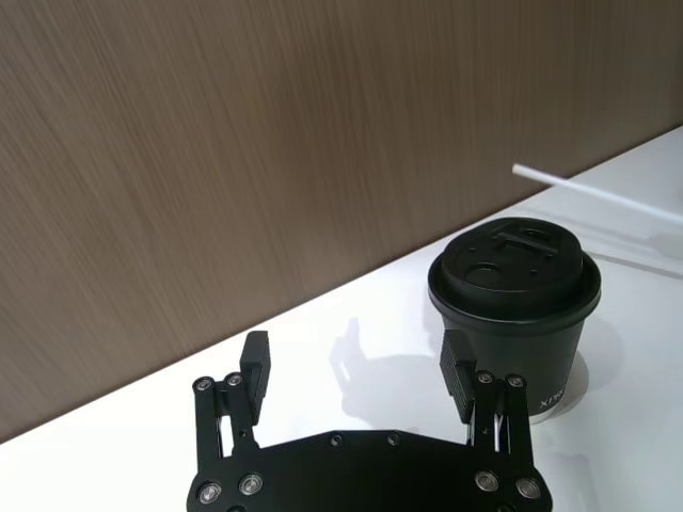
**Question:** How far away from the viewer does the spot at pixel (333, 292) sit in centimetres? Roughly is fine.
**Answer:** about 43 centimetres

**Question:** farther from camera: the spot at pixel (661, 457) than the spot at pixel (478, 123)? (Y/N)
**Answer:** N

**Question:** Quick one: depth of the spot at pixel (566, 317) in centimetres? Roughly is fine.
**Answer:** about 19 centimetres

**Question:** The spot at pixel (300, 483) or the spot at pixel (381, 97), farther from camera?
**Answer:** the spot at pixel (381, 97)

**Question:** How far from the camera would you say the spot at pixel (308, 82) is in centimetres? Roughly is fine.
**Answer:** about 34 centimetres

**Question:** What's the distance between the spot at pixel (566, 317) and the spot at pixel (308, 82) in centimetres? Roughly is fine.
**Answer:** about 26 centimetres

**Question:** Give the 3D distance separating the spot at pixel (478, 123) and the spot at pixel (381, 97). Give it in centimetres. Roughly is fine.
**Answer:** about 12 centimetres

